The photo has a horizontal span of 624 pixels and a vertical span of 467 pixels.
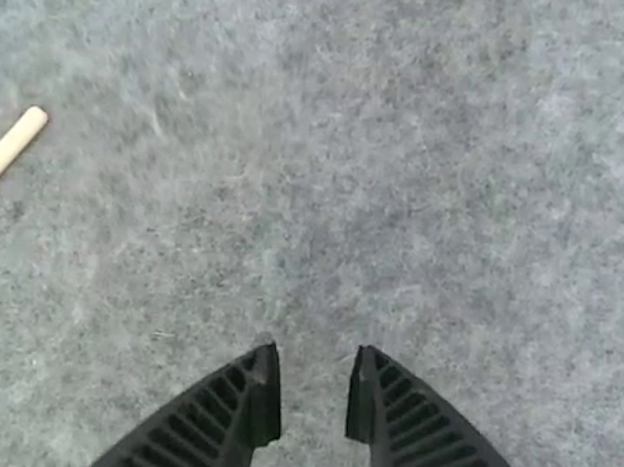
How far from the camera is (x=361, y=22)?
6.88 inches

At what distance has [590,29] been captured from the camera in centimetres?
17.1

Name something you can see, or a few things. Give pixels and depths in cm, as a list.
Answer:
- mat [494,144]: 16.6 cm

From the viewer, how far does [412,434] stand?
10.3 centimetres

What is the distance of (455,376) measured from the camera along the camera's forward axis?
0.154 m

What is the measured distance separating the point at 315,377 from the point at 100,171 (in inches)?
3.14

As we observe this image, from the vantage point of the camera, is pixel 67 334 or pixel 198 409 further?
pixel 67 334

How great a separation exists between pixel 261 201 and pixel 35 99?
70mm

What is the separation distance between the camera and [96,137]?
17.2 cm

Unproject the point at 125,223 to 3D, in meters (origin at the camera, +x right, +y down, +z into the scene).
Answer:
(-0.049, -0.003, 0.167)

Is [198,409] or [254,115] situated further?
[254,115]

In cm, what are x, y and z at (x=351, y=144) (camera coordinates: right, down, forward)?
(1.0, -2.3, 16.8)

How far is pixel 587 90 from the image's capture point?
0.550 ft

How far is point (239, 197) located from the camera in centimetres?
16.6

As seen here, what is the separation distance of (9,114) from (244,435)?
0.119m

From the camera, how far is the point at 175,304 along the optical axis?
16.1cm

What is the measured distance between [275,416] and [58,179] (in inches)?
3.64
